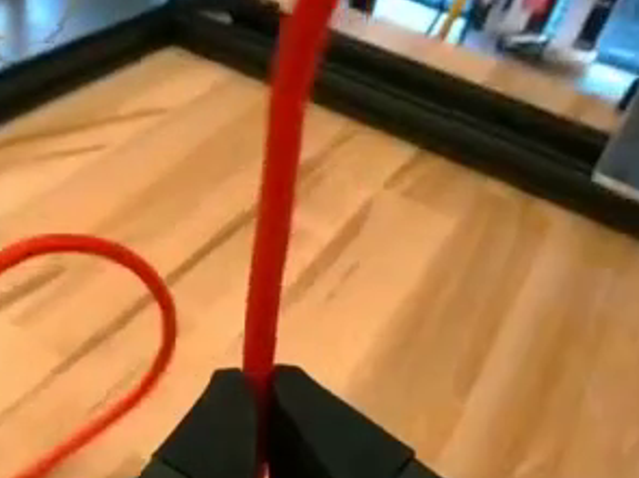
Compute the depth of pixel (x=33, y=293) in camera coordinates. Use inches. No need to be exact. Close to 11 inches.
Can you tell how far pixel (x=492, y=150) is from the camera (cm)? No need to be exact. 43 centimetres.
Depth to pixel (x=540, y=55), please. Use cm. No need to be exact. Close to 289 centimetres.
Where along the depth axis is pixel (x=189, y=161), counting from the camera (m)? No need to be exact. About 0.37 metres from the camera.
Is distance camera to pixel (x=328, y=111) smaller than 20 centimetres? no
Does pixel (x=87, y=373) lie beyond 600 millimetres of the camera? no
